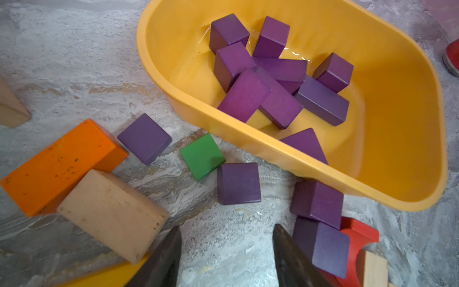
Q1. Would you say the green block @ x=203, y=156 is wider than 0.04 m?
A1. nope

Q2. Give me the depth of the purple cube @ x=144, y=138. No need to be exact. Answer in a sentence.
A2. It's about 0.13 m away.

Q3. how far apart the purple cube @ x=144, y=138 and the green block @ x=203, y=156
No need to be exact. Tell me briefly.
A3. About 0.05 m.

